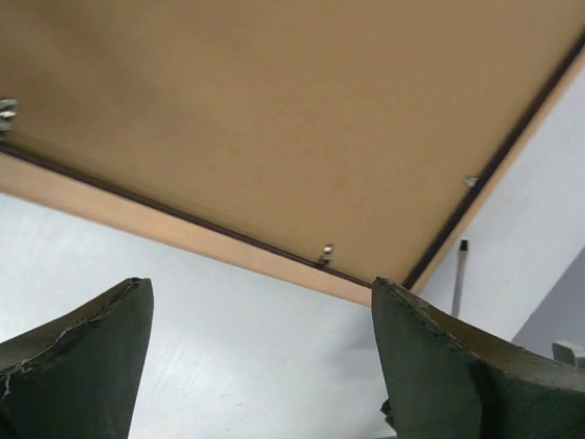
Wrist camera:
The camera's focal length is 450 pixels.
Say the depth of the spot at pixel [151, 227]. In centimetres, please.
Depth: 23 cm.

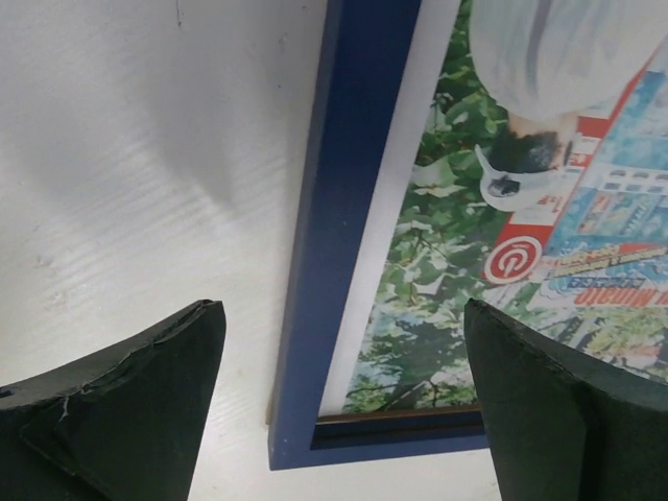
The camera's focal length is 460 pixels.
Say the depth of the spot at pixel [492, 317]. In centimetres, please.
Depth: 12 cm.

